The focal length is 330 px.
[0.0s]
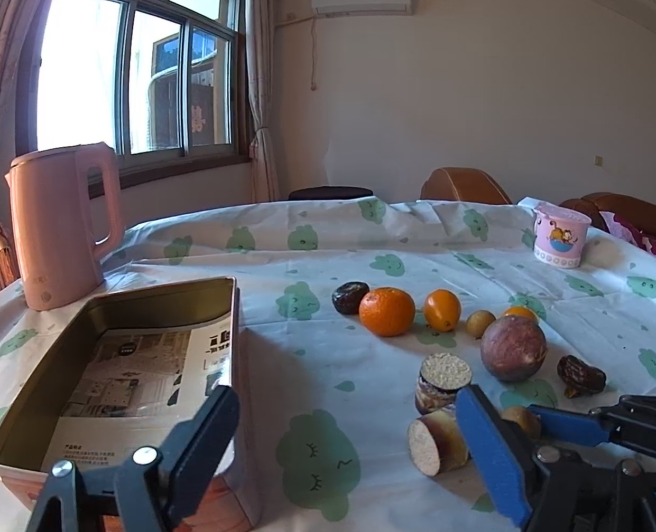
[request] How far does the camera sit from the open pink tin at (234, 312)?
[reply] 0.22 meters
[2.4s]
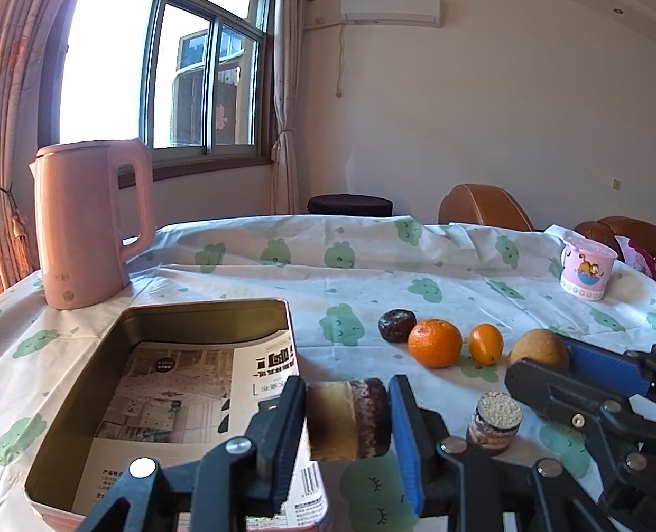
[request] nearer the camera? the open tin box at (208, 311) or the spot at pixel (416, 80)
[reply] the open tin box at (208, 311)
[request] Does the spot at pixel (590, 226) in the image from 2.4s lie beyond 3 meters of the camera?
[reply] no
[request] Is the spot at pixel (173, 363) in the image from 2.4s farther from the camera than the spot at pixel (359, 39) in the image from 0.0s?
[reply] no
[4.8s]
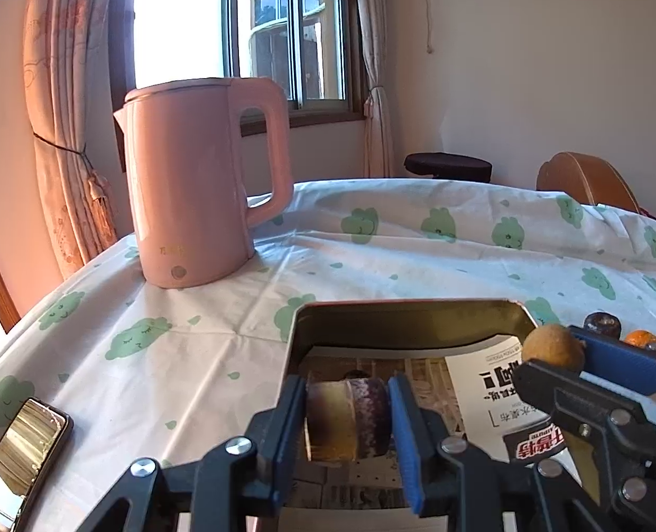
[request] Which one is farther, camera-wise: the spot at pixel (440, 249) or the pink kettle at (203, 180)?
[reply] the spot at pixel (440, 249)
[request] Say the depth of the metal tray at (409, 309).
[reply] 0.20 meters
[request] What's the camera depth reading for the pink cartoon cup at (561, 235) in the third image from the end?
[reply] 0.40 meters
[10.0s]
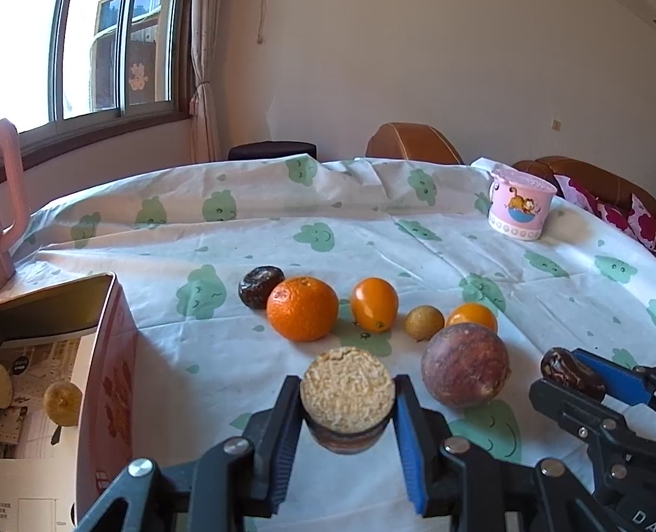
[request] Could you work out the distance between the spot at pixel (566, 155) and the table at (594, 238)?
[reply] 2.76 meters
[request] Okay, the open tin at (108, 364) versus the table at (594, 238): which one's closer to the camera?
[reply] the open tin
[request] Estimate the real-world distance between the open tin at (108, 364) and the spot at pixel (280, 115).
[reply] 2.54 meters
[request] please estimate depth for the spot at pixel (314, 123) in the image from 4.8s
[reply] 1.72 meters
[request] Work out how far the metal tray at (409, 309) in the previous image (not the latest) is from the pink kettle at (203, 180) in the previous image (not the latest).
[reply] 0.23 meters
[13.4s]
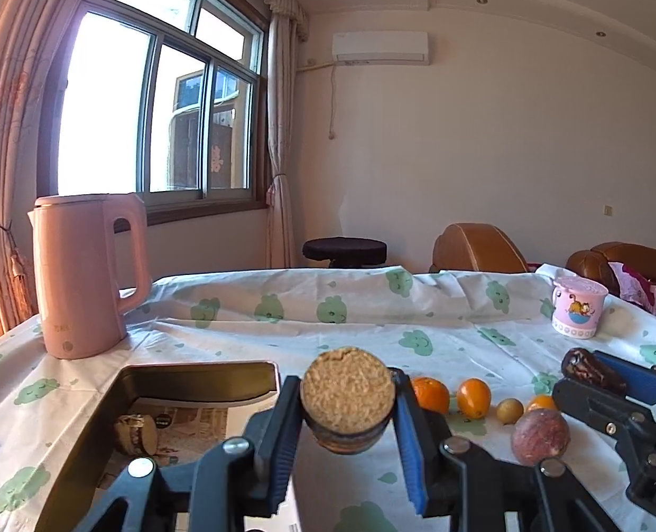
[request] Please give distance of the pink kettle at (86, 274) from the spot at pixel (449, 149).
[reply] 2.57 meters
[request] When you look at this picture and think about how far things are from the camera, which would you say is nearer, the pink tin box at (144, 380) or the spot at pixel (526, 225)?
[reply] the pink tin box at (144, 380)
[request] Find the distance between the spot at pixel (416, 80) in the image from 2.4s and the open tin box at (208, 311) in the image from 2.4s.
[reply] 2.61 meters
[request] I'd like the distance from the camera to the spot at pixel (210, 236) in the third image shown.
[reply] 0.32 meters
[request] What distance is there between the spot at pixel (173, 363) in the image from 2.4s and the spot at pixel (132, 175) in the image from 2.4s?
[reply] 1.25 meters
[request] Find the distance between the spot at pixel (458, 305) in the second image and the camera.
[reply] 0.37 meters
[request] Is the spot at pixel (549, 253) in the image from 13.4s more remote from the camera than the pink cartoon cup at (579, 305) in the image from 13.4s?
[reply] yes
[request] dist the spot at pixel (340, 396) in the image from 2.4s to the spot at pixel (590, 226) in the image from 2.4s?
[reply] 2.81 meters
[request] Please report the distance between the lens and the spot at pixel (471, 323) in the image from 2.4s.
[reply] 0.33 meters
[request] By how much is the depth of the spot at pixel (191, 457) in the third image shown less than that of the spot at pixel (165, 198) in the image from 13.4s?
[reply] 1.34 meters
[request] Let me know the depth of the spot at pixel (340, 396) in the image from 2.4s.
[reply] 0.11 meters
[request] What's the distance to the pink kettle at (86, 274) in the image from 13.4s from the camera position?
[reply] 0.34 meters
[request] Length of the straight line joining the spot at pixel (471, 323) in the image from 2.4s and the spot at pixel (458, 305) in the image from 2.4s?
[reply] 0.05 meters
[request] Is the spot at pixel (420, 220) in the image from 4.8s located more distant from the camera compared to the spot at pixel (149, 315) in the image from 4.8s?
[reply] yes
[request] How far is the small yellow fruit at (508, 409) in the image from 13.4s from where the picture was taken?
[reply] 0.23 meters
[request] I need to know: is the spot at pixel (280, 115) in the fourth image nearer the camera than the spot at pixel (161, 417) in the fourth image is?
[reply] no
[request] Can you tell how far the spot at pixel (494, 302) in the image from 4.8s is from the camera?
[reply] 0.19 meters
